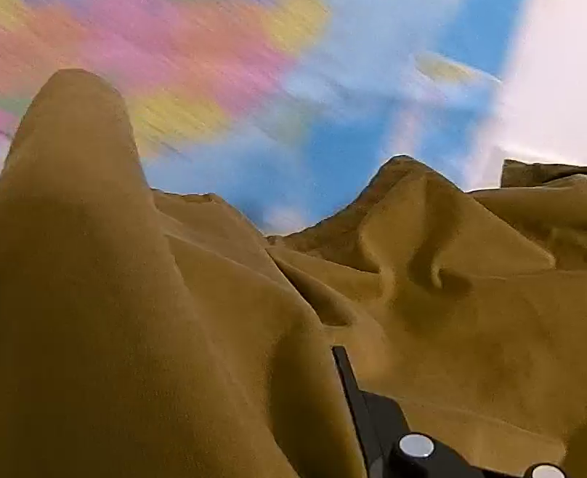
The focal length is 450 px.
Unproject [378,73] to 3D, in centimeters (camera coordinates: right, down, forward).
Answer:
(8.1, -15.5, 39.3)

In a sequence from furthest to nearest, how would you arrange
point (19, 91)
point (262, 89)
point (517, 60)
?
point (517, 60)
point (262, 89)
point (19, 91)

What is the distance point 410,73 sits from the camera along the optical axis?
40.7 centimetres

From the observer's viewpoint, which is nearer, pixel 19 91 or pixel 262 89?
pixel 19 91

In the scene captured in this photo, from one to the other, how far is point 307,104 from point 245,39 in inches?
3.21

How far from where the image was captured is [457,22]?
394 mm

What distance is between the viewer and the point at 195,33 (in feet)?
1.03

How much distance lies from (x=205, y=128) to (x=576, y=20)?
50.5cm

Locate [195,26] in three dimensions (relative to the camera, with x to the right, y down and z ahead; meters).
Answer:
(-0.074, -0.165, 0.312)

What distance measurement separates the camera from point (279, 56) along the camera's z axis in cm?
34.8

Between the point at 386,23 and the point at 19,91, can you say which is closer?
the point at 19,91

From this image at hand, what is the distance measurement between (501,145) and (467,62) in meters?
0.13

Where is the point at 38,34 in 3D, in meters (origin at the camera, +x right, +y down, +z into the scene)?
(-0.182, -0.150, 0.258)

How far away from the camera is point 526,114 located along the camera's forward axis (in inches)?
19.64

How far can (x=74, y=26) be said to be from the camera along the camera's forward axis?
26.9cm

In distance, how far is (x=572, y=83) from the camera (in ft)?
1.66

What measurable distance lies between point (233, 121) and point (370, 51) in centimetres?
14.4

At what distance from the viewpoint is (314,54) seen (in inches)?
14.17

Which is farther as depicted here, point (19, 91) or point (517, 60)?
point (517, 60)

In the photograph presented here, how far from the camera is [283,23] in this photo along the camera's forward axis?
0.34 meters

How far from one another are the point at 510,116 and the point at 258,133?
32.6 cm

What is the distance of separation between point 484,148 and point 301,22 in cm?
28.2

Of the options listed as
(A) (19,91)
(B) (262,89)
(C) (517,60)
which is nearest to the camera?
(A) (19,91)
